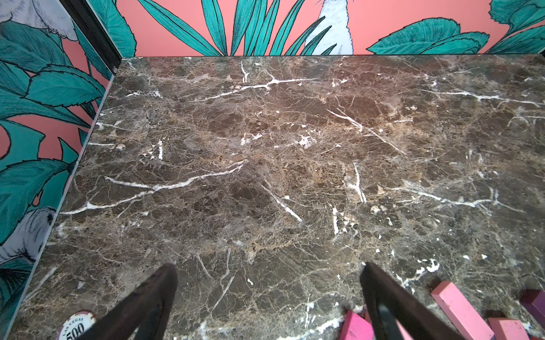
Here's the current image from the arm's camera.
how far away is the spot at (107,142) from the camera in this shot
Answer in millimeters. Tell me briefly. Looks like 347 mm.
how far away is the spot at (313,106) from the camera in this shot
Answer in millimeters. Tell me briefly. Looks like 408 mm.
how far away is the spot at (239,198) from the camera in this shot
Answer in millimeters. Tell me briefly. Looks like 310 mm.
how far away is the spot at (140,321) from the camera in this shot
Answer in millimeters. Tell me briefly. Looks like 70 mm.
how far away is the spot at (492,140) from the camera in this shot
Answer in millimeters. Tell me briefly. Looks like 385 mm.
